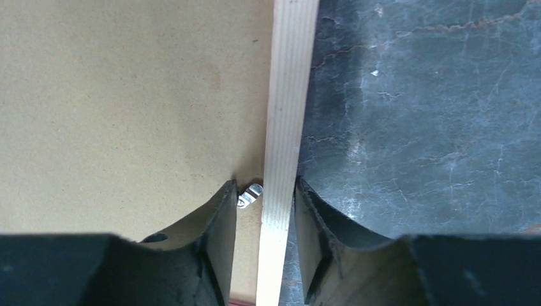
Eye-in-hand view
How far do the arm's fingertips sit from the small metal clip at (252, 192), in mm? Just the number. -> 10
